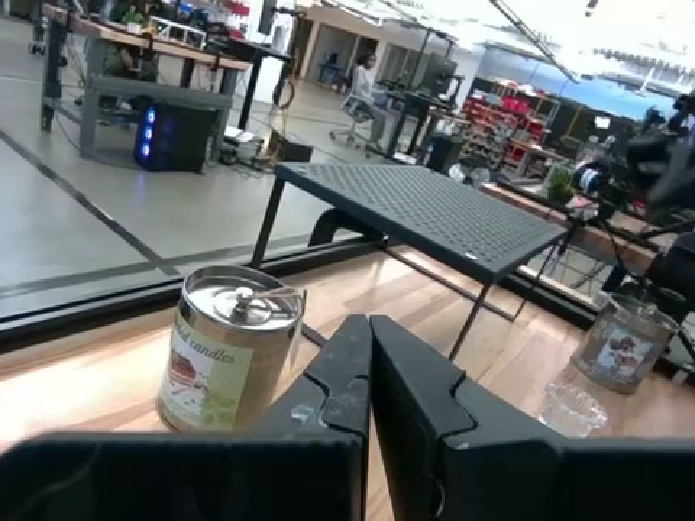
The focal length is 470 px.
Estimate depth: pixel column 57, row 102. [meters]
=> around 3.305 m
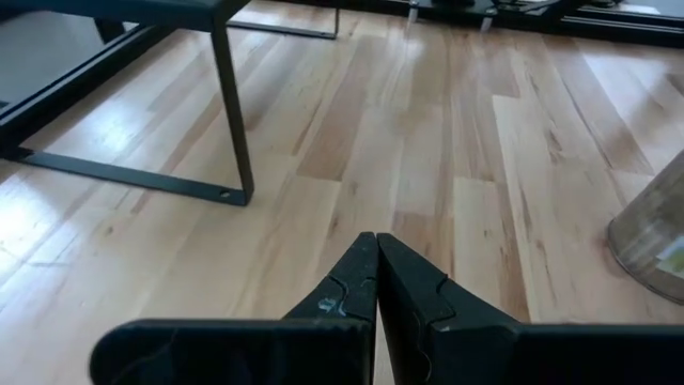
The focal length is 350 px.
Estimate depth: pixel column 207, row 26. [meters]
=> around 0.164 m
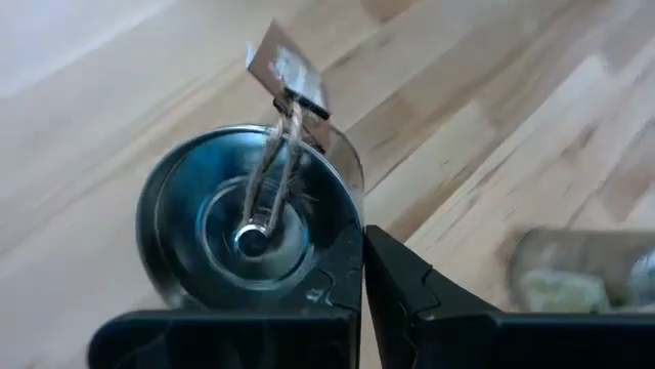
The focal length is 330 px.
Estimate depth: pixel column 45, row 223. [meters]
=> around 0.184 m
